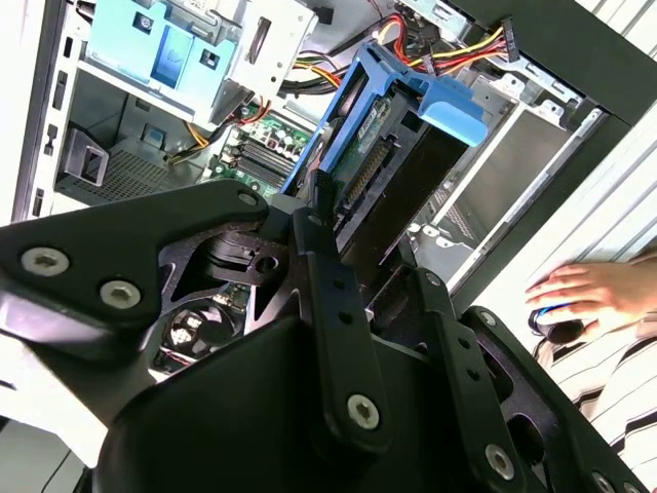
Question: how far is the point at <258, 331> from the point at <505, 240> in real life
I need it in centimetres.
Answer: The distance is about 27.7 centimetres.

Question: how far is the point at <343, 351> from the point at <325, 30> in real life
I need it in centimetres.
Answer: The distance is about 39.0 centimetres.

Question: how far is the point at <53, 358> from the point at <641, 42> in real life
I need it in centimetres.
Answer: The distance is about 53.4 centimetres.

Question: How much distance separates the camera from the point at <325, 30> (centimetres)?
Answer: Around 39.2 centimetres.

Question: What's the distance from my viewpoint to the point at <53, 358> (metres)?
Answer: Around 0.065 metres.

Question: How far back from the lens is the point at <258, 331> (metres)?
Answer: Close to 0.081 metres.

